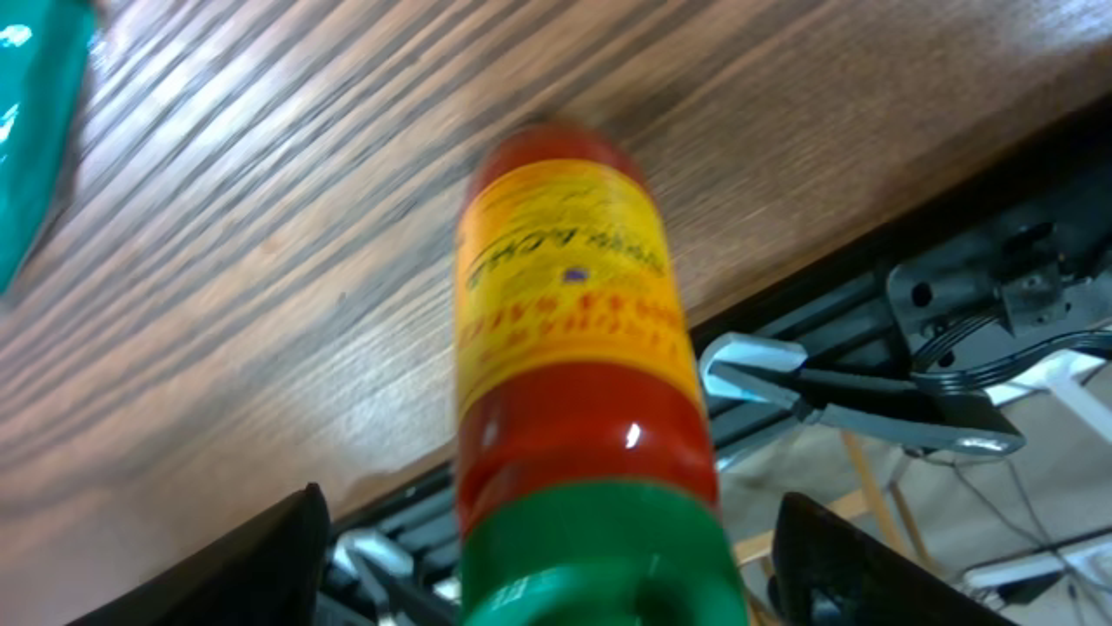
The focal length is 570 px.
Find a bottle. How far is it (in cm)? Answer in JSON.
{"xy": [596, 548], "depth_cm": 6.8}
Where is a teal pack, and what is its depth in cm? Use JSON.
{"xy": [59, 25], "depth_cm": 15.7}
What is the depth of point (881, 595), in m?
0.065
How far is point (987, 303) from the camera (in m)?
0.199
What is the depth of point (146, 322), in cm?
22.4
